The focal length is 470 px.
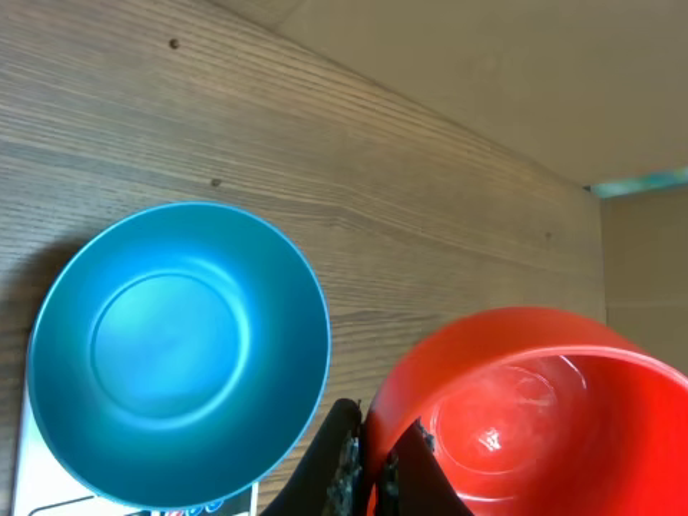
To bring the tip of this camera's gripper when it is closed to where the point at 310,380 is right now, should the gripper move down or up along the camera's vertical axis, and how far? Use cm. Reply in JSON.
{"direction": "down", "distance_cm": 4.9}

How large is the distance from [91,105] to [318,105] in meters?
0.204

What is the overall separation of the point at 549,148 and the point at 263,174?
18.26 inches

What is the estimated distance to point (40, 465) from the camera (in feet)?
0.914

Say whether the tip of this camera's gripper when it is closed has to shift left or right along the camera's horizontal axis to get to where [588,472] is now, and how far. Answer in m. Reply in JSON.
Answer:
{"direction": "right", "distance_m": 0.049}

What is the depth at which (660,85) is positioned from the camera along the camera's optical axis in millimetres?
492

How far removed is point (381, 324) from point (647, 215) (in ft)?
2.012

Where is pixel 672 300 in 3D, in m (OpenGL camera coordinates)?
(0.565, -0.073, -0.754)

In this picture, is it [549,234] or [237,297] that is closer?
[237,297]

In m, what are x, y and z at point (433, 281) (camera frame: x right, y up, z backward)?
(0.107, -0.028, -0.545)

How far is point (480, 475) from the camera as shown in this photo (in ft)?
0.364

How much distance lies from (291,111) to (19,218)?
0.236m

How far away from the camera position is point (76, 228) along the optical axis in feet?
1.064

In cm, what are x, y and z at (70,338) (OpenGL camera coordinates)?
(-15.1, -4.5, -26.8)

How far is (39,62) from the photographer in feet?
1.053

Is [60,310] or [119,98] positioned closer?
[60,310]

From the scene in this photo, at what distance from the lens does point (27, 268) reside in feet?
1.002

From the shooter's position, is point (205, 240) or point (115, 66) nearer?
point (205, 240)

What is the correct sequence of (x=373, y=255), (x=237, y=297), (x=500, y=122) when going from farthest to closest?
(x=500, y=122) → (x=373, y=255) → (x=237, y=297)

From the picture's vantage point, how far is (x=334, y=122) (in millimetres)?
475

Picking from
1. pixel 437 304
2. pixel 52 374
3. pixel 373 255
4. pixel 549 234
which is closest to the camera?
pixel 52 374

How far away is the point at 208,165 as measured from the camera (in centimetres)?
38.6

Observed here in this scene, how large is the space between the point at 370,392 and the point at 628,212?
652 millimetres

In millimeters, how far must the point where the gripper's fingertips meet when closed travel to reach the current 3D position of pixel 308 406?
221

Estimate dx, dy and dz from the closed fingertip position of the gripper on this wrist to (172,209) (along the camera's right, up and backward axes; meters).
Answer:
(-0.100, 0.061, -0.171)

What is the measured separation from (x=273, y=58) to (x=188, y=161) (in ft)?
0.449

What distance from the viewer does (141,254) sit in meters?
0.300
